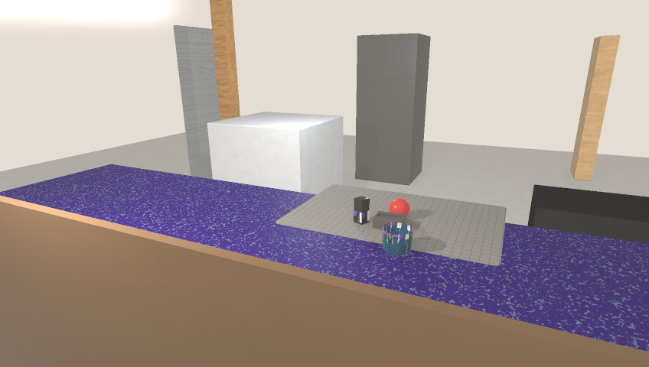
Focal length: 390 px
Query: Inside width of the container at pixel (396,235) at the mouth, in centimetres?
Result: 6 centimetres.
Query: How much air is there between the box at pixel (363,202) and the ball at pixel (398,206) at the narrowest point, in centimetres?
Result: 6 centimetres.
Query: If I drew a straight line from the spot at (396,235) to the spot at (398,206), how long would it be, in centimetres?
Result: 19 centimetres.
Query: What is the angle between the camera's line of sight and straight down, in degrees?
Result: 73 degrees.
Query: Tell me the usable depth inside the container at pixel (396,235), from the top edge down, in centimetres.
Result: 5 centimetres.
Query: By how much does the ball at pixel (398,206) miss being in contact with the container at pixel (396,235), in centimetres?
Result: 12 centimetres.
